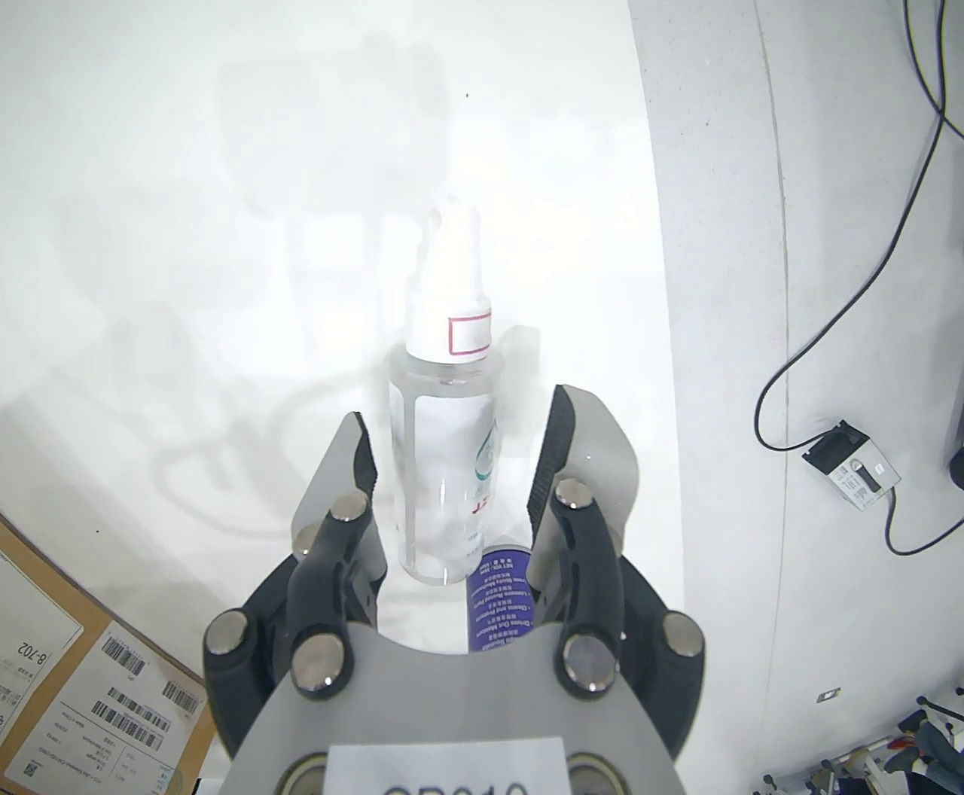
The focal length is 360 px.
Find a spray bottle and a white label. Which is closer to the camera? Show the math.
Spray bottle: pixel (446, 368), depth ≈ 10.6 cm
White label: pixel (510, 766), depth ≈ 4.9 cm
Comparison: 4.9 < 10.6
Closer to the camera: white label
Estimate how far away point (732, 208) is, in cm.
61.8
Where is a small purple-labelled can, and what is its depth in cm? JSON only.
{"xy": [497, 589], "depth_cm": 17.2}
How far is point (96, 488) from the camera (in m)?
0.17
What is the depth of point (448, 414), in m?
0.11
